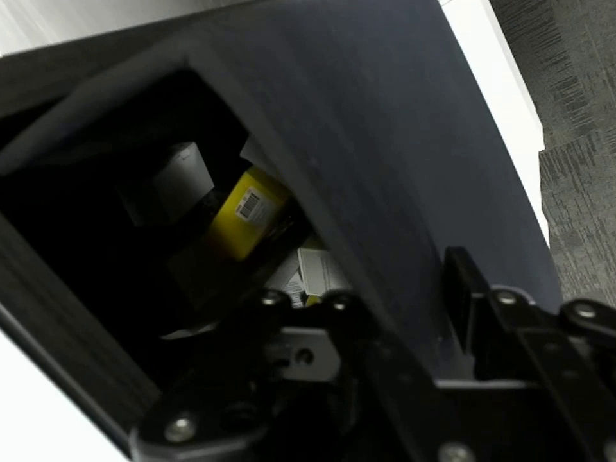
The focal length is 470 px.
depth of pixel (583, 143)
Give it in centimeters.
approximately 120.7 centimeters
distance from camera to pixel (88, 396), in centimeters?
approximately 12.7 centimeters
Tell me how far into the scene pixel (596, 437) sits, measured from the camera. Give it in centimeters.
approximately 7.0 centimeters
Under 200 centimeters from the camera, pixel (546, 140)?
yes
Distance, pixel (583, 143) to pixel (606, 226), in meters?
approximately 0.264 meters
